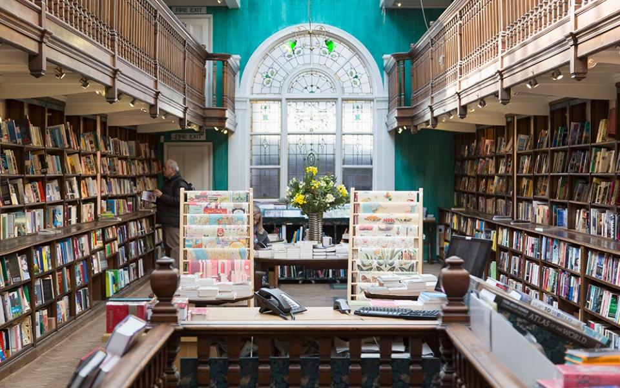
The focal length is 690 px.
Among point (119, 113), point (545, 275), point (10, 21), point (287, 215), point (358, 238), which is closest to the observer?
point (10, 21)

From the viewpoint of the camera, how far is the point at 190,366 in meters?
3.18

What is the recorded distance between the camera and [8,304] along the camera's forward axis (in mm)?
6008

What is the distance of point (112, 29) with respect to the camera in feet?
21.6

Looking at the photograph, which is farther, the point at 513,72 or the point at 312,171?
the point at 312,171

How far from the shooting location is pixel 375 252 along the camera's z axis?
606cm

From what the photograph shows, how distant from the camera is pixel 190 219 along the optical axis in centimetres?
617

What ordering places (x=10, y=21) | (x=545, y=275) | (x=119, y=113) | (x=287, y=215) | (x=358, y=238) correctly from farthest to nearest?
(x=287, y=215), (x=119, y=113), (x=545, y=275), (x=358, y=238), (x=10, y=21)

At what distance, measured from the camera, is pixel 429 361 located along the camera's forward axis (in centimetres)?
331

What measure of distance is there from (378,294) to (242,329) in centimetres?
253

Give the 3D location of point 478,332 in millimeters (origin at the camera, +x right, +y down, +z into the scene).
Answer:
(685, 564, 2789)

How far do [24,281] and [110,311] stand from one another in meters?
3.06

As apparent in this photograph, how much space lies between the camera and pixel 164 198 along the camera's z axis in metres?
9.84

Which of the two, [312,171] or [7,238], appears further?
[312,171]

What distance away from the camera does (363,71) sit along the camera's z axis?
14.0m

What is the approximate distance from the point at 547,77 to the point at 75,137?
585 cm

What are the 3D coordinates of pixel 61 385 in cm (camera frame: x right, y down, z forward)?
(-208, 159, 573)

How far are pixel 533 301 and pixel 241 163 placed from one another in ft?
36.5

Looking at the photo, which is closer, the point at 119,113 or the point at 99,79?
the point at 99,79

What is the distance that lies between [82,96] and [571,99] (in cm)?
579

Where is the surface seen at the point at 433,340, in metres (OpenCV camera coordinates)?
(0.77, 0.91, 4.28)

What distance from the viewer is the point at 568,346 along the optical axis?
267cm

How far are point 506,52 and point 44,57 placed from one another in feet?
13.9
